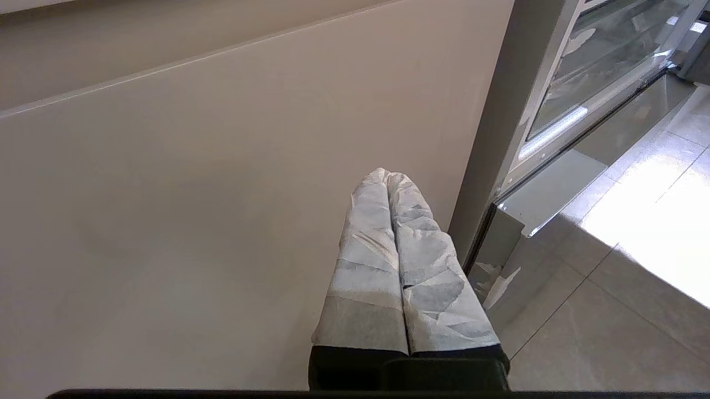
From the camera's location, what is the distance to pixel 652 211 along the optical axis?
1.351m

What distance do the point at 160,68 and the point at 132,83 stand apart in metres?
0.014

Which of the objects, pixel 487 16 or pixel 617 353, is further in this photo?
pixel 617 353

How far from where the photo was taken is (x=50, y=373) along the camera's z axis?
21.1 cm

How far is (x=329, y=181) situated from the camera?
28.2cm

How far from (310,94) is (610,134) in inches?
21.32

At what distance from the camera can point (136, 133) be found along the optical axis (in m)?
0.173

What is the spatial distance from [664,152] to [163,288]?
77.89 inches

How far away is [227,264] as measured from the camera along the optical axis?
0.853 ft

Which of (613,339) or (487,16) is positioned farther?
(613,339)

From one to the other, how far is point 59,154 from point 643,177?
72.27 inches

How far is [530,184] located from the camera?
19.20 inches

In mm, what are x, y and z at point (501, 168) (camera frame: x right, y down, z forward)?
(167, -45, 426)

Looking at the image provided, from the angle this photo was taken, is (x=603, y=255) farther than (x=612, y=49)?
Yes

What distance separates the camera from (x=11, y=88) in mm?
138

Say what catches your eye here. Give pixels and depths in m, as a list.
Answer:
- beige cabinet panel [222,193]: 0.223 m
- drawer [604,67]: 0.519 m

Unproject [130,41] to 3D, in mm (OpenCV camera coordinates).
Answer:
(-100, -72, 155)

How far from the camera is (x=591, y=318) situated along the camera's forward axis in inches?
43.00
